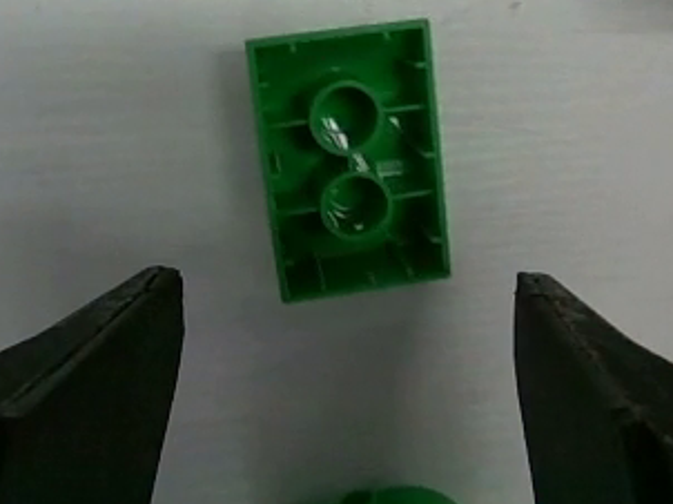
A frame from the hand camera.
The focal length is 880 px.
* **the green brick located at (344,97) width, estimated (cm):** 3.1
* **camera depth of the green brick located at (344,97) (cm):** 15.4
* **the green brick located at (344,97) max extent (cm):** 4.7
